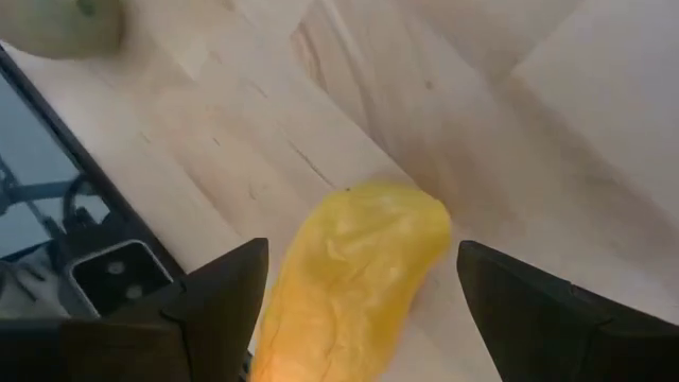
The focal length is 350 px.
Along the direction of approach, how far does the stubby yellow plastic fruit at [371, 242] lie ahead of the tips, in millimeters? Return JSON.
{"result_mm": 5}

